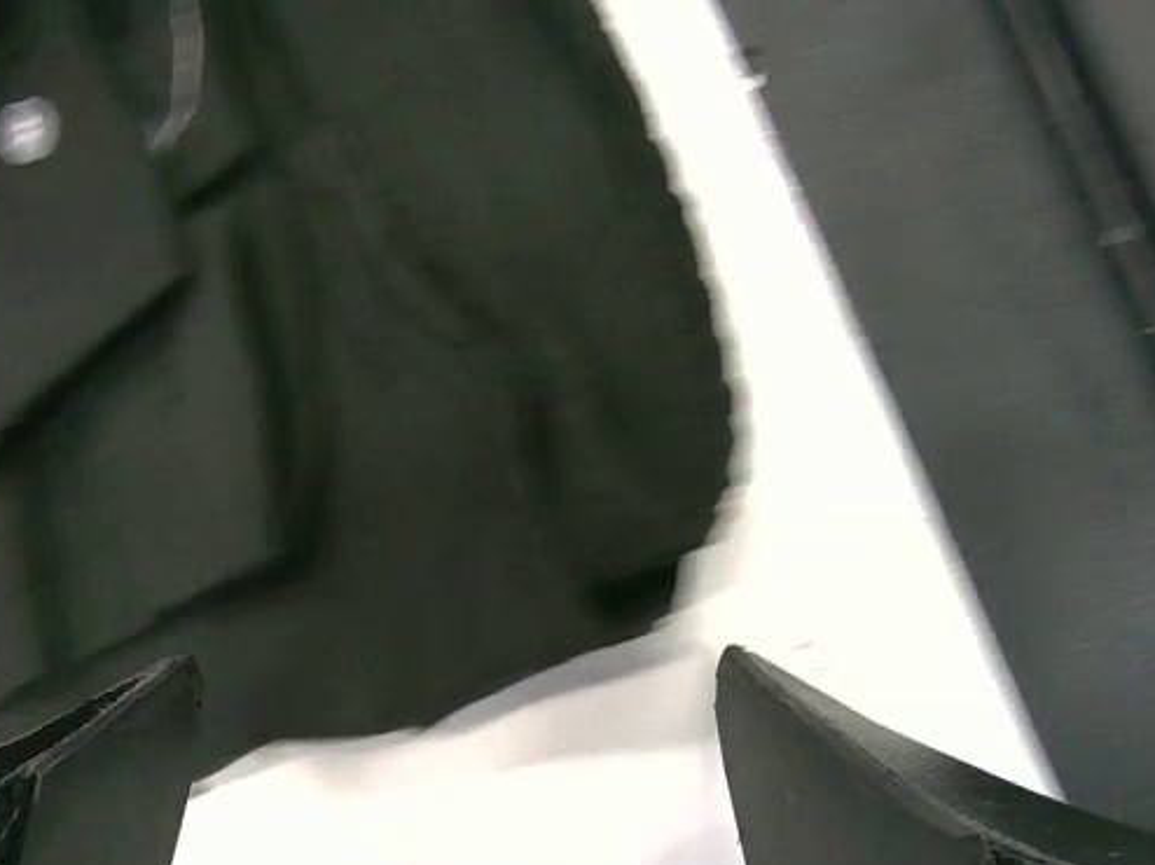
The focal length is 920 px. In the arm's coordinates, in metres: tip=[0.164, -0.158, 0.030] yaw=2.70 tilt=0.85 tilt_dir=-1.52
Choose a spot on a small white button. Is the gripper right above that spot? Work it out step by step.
Small white button: pixel (29, 127)
Spot straight below the gripper: (498, 657)
Error right in the image ≈ -0.100 m
Error up in the image ≈ 0.101 m
Image right, in the arm's axes = (cos(yaw), sin(yaw)) = (cos(2.70), sin(2.70)) = (-0.904, 0.427)
Image up, in the arm's axes = (-sin(yaw), cos(yaw)) = (-0.427, -0.904)
Move = error right * image right + error up * image up = -0.100 * (-0.904, 0.427) + 0.101 * (-0.427, -0.904) = (0.047, -0.134) m
Goal = tip + move = (0.164, -0.158) + (0.047, -0.134) = (0.211, -0.292) m
Distance to move = sqrt(0.047^2 + (-0.134)^2) = 0.142 m
Lined up (within 0.02 m)? 0.142 >= 0.02, so no
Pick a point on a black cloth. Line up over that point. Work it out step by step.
Black cloth: pixel (326, 398)
Spot straight below the gripper: (498, 657)
Error right in the image ≈ -0.035 m
Error up in the image ≈ 0.045 m
Image right, in the arm's axes = (cos(yaw), sin(yaw)) = (cos(2.70), sin(2.70)) = (-0.904, 0.427)
Image up, in the arm's axes = (-sin(yaw), cos(yaw)) = (-0.427, -0.904)
Move = error right * image right + error up * image up = -0.035 * (-0.904, 0.427) + 0.045 * (-0.427, -0.904) = (0.012, -0.056) m
Goal = tip + move = (0.164, -0.158) + (0.012, -0.056) = (0.176, -0.214) m
Distance to move = sqrt(0.012^2 + (-0.056)^2) = 0.057 m
Lined up before the move (within 0.02 m)? 0.057 >= 0.02, so no
